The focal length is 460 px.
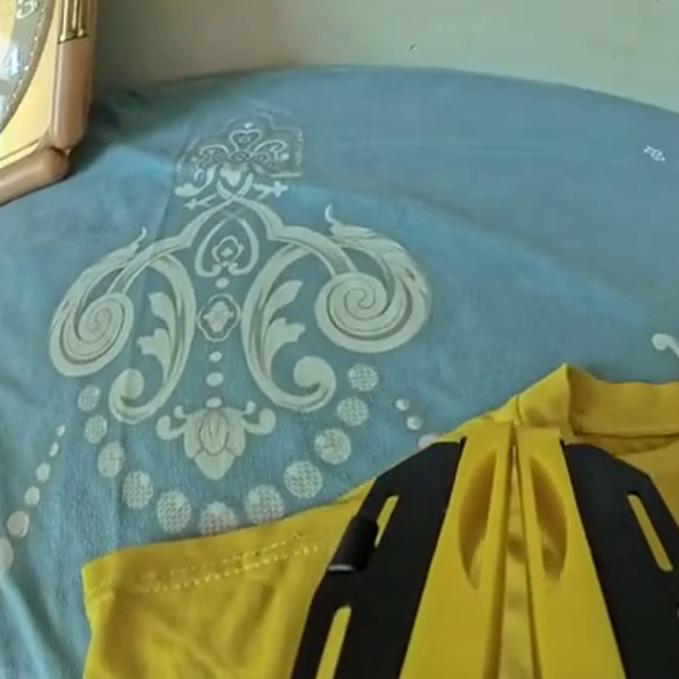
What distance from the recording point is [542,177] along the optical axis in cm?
35.6

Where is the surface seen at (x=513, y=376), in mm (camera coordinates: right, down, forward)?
(96, 19, 245)

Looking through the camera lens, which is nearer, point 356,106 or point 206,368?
point 206,368

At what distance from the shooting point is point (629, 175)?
0.36 m

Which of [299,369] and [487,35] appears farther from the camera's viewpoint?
[487,35]

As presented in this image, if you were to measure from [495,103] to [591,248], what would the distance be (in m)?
0.22

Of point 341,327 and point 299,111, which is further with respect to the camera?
point 299,111

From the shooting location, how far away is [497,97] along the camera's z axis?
0.44 metres

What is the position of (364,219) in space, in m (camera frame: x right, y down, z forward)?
(0.015, -0.084, 0.330)

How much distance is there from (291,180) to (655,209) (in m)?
0.30

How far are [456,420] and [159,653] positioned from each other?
7.03 inches

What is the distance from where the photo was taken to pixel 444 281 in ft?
0.95

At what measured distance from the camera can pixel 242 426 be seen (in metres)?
0.24

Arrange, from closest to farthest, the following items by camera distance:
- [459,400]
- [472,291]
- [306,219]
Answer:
[459,400], [472,291], [306,219]

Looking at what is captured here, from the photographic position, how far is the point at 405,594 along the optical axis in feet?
0.23

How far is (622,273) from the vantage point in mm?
289

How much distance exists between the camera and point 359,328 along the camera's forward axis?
0.896ft

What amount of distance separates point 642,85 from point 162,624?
0.69m

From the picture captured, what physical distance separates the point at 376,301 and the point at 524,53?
40.4 cm

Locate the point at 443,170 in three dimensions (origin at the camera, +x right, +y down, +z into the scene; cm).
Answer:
(7.5, -13.8, 36.1)

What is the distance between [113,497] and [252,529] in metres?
0.08

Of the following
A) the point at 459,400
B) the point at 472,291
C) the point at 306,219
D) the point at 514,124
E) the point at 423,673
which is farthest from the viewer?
the point at 514,124

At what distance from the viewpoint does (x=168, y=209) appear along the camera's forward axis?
359mm
